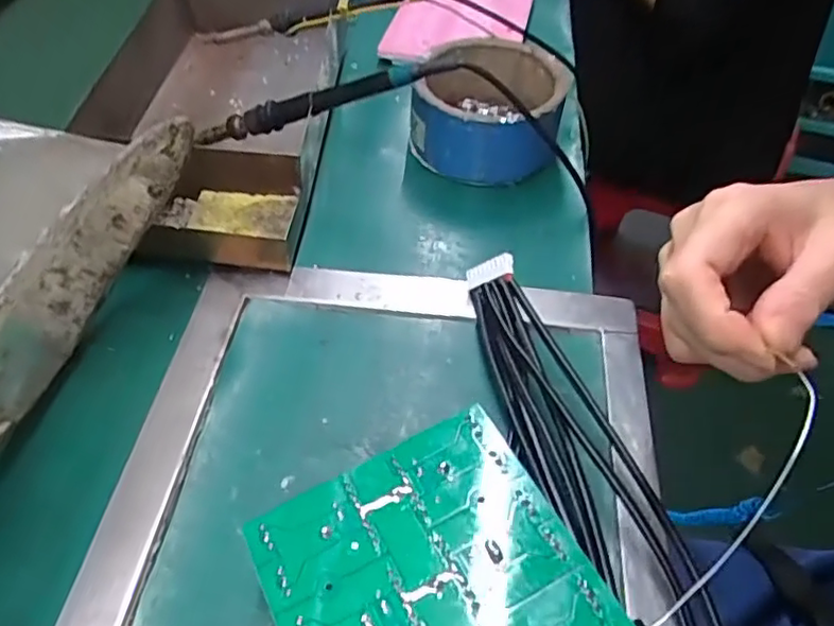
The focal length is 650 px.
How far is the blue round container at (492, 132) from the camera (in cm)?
53.9
